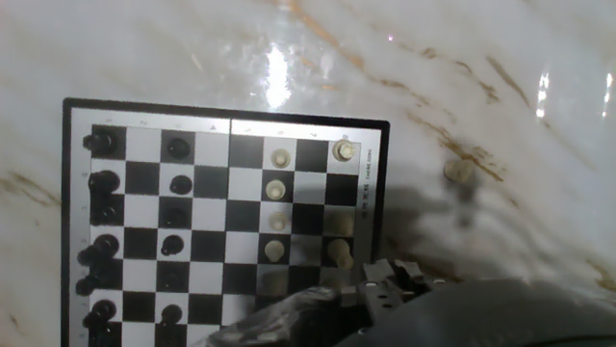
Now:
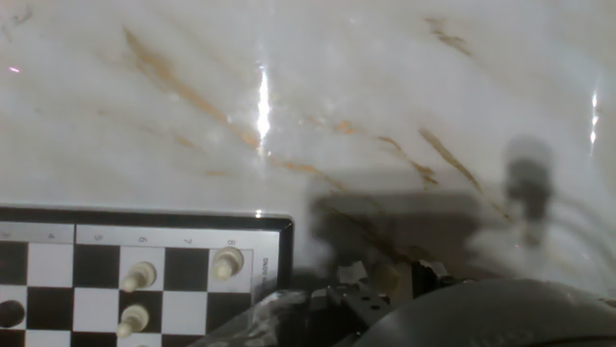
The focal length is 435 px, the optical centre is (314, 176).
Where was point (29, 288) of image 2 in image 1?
[195, 167]
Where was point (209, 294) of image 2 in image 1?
[328, 174]
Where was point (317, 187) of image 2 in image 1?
[405, 100]
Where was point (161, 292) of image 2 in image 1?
[293, 172]
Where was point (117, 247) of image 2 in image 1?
[262, 137]
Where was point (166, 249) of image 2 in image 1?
[298, 140]
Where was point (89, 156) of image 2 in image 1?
[235, 70]
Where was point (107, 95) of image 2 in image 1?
[249, 23]
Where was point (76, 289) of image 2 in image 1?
[230, 169]
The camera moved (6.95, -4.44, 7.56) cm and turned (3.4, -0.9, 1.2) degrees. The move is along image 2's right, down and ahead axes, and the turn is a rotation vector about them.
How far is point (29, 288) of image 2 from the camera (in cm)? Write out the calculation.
Same point in image 1: (195, 167)
Lens distortion: small
Corrected for the turn = (195, 167) rotated by (-3.4, 0.9, -1.2) degrees = (202, 195)
Parallax in x = 202 - 29 = 173 px
Pixels from centre = 202 - 314 = -112 px
Depth = (focal length * move right - pixels from centre * move ahead) / parallax = (435 * 6.95 - (-112) * 7.56) / 173 = (3023.25 - (-846.72)) / 173 = 3869.97 / 173 = 22.4 cm
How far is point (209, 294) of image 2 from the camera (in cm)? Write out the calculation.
Same point in image 1: (328, 174)
Lens distortion: small
Corrected for the turn = (328, 174) rotated by (-3.4, 0.9, -1.2) degrees = (335, 199)
Parallax in x = 335 - 209 = 126 px
Pixels from centre = 335 - 314 = 21 px
Depth = (focal length * move right - pixels from centre * move ahead) / parallax = (435 * 6.95 - 21 * 7.56) / 126 = (3023.25 - 158.76) / 126 = 2864.49 / 126 = 22.7 cm
